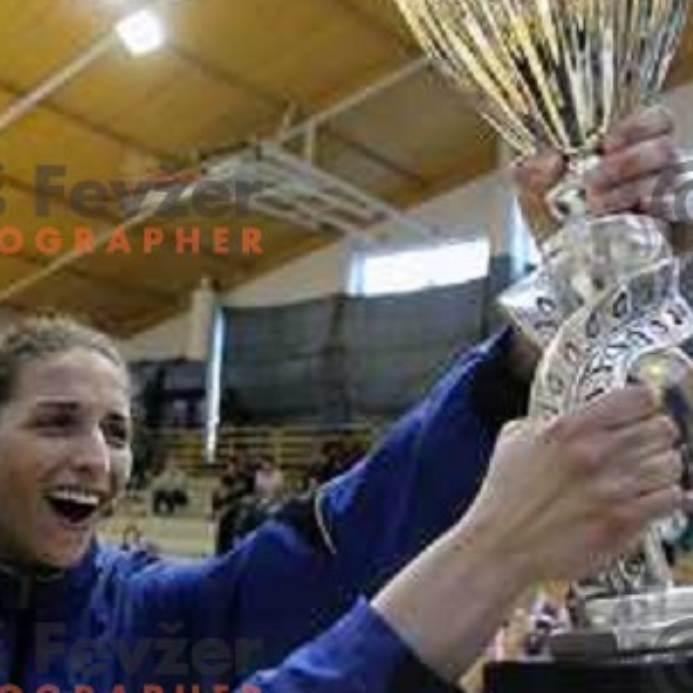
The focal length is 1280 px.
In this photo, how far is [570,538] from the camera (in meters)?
0.55

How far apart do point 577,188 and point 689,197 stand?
7 centimetres

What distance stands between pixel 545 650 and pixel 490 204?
276 inches

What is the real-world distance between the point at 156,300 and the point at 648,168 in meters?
6.78

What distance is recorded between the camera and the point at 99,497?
3.44 feet

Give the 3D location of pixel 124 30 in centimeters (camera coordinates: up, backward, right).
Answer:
(149, -608, -105)

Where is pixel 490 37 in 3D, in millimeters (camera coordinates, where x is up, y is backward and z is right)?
(207, -890, 96)

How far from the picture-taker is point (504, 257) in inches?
274

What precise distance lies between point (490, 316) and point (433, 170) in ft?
5.44

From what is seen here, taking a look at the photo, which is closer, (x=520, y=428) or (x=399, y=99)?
(x=520, y=428)

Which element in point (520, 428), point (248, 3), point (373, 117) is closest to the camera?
point (520, 428)

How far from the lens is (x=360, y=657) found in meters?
0.56

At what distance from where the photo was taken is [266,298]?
8114mm

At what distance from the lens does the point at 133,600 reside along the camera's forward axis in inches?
43.8

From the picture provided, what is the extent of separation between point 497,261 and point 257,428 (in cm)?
167

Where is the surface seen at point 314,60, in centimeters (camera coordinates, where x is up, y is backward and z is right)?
(155, -710, -18)

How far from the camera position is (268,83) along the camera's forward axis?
725 centimetres

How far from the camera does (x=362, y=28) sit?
677 centimetres

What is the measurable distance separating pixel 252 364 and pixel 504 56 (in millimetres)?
6913

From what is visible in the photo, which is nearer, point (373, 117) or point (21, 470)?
point (21, 470)

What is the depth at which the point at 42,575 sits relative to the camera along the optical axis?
1023 mm

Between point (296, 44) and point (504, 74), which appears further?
point (296, 44)

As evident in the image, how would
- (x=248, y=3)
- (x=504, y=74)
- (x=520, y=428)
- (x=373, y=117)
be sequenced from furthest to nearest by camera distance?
1. (x=373, y=117)
2. (x=248, y=3)
3. (x=504, y=74)
4. (x=520, y=428)
